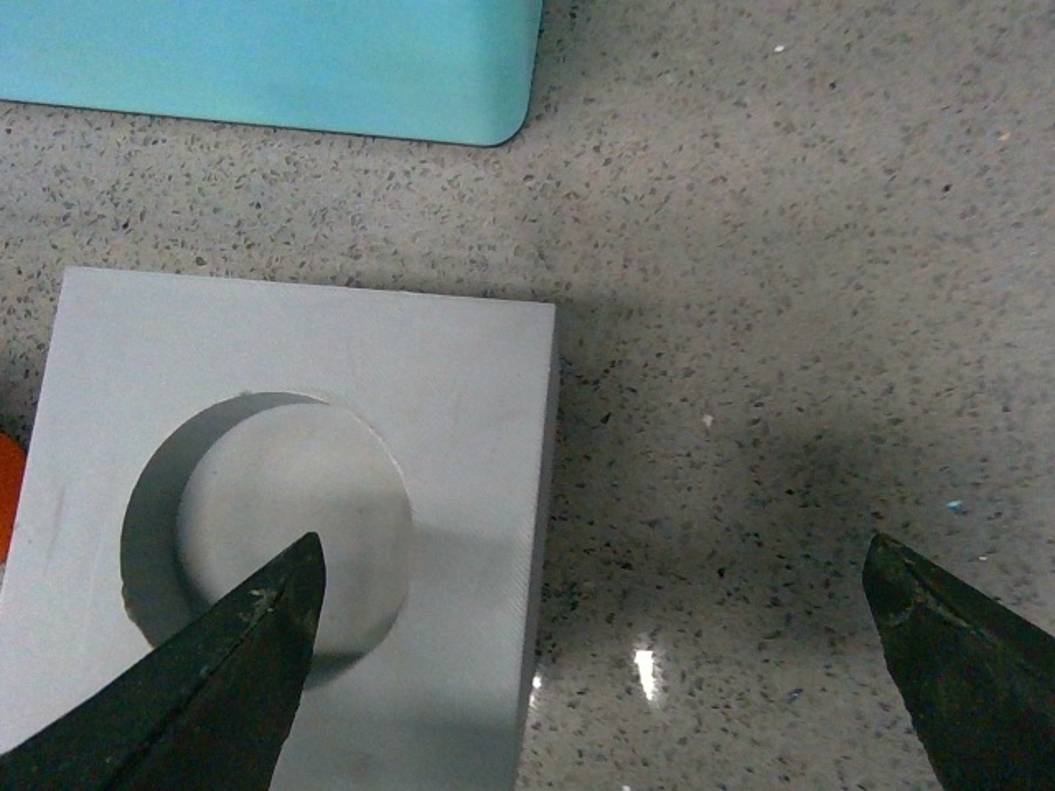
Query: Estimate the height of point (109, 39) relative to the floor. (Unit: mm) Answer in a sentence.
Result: It's 45mm up.
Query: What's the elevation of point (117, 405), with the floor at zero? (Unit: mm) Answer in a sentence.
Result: Its height is 77mm.
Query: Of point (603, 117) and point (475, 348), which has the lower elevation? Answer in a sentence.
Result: Point (603, 117) is lower.
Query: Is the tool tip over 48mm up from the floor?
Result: yes
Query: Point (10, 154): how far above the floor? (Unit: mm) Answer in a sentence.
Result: Its height is 0mm.
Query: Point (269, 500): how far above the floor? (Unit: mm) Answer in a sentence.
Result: Its height is 67mm.
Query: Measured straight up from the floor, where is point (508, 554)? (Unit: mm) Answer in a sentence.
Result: Its height is 78mm.
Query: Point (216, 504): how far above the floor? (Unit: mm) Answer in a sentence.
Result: It's 67mm up.
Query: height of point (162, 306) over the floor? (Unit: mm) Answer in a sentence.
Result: It's 77mm up.
